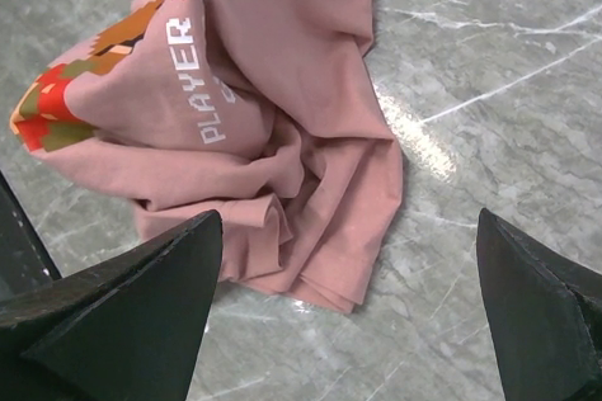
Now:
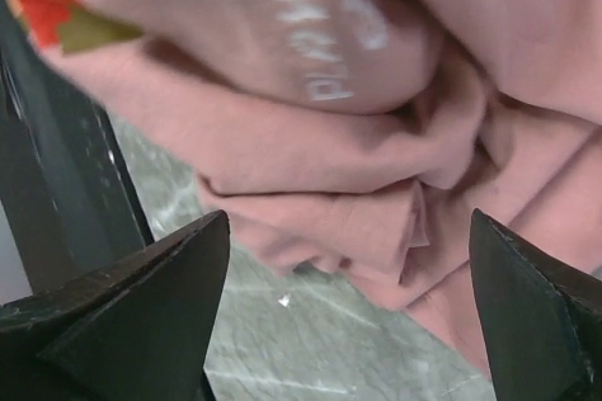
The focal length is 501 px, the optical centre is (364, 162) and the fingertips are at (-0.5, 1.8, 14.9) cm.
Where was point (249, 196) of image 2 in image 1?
[174, 207]
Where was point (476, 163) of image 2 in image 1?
[310, 183]
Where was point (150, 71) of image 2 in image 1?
[107, 146]
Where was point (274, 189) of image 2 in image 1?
[189, 200]
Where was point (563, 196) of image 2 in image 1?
[362, 189]
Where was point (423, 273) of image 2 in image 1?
[294, 257]
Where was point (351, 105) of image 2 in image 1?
[226, 146]
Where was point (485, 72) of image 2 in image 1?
[299, 125]
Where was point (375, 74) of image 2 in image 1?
[235, 120]
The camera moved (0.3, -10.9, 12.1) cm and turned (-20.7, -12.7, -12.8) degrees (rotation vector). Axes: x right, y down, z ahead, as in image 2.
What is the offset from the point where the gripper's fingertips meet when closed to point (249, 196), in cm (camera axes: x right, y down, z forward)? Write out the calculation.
Match in image 1: (174, 207)
Lens distortion: small
With the camera's turn undone = (174, 207) rotated by (20.7, 12.7, 12.8) degrees = (303, -5)
Shift in y = -5 − 196 = -201 px
Pixels from centre = -5 − 162 = -167 px
Depth = (focal length × move down − pixels from centre × move ahead) ÷ shift = (501 × (-10.9) − (-167) × 12.1) ÷ (-201) = (-5460.9 − (-2020.7)) ÷ (-201) = -3440.2 ÷ (-201) = 17.1 cm
Right of the camera = (x − centre x) × depth ÷ focal length = (249 − 364) × 17.1 ÷ 501 = -3.9 cm
Down from the camera = (y − centre y) × depth ÷ focal length = (196 − 162) × 17.1 ÷ 501 = 1.2 cm
From the fingertips = (right, down, depth) − fingertips = (-3.9, 1.2, 17.1) − (-0.5, 1.8, 14.9) = (-3.4, -0.6, 2.2) cm
Is that point where the fingertips would close? no
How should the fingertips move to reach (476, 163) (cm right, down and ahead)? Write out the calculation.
Match in image 1: (310, 183)
Lens distortion: small
With the camera's turn undone = (310, 183) rotated by (20.7, 12.7, 12.8) degrees = (440, -3)
Shift in y = -3 − 163 = -166 px
Pixels from centre = -3 − 162 = -165 px
Depth = (focal length × move down − pixels from centre × move ahead) ÷ shift = (501 × (-10.9) − (-165) × 12.1) ÷ (-166) = (-5460.9 − (-1996.5)) ÷ (-166) = -3464.4 ÷ (-166) = 20.9 cm
Right of the camera = (x − centre x) × depth ÷ focal length = (476 − 364) × 20.9 ÷ 501 = 4.7 cm
Down from the camera = (y − centre y) × depth ÷ focal length = (163 − 162) × 20.9 ÷ 501 = 0.0 cm
From the fingertips = (right, down, depth) − fingertips = (4.7, 0.0, 20.9) − (-0.5, 1.8, 14.9) = (5.2, -1.8, 6.0) cm
Is that point where the fingertips would close? no
